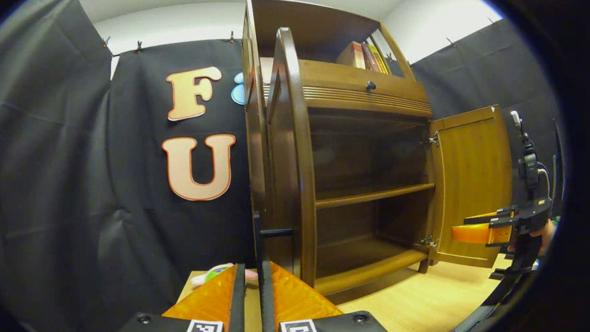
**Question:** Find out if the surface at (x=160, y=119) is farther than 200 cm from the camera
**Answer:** no

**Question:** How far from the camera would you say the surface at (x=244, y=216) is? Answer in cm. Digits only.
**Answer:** 90.3

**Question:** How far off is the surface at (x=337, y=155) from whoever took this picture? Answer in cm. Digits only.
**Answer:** 88.8

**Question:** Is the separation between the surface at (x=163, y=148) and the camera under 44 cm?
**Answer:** no

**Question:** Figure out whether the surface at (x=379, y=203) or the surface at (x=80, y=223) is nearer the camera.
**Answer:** surface at (x=80, y=223)

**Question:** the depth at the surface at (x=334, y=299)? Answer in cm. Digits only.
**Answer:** 53.7

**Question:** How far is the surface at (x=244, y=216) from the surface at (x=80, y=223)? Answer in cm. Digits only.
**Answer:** 69.8

